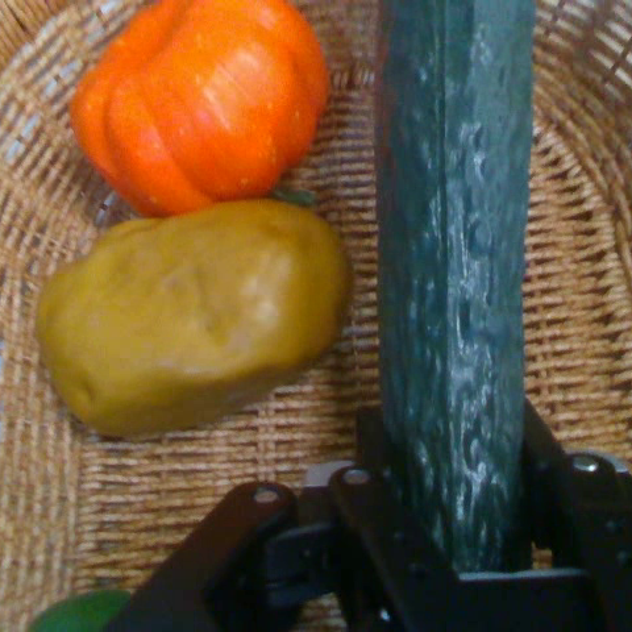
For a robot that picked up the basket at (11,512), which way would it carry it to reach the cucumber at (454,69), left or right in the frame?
right
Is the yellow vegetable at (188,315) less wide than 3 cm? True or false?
False
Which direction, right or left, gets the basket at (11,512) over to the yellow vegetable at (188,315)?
right
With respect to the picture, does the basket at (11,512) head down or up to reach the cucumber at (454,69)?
up
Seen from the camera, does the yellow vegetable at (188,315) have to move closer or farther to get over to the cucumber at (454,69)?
closer
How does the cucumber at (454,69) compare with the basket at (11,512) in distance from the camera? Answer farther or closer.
closer
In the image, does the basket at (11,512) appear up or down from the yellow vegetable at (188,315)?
down
